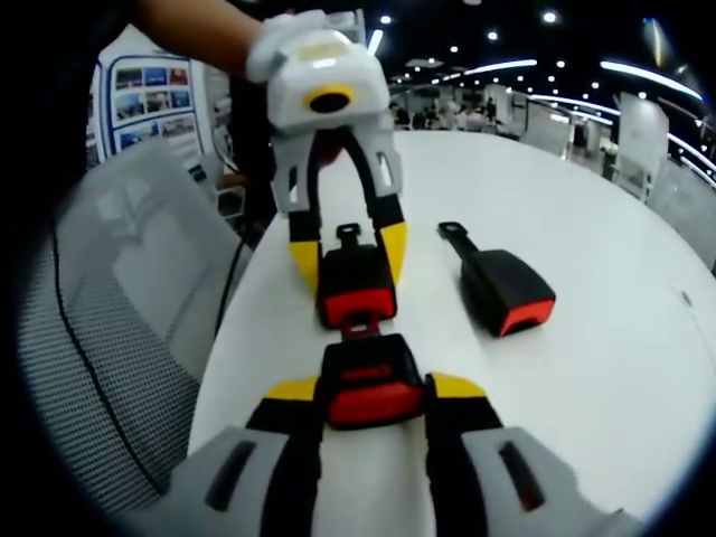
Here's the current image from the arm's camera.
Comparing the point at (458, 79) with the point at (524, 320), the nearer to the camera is the point at (524, 320).
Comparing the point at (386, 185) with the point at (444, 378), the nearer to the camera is the point at (444, 378).
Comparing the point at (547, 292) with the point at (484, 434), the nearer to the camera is the point at (484, 434).
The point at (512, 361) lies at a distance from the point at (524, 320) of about 3cm.
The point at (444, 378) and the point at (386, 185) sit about 13cm from each other.
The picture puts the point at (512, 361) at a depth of 12cm.
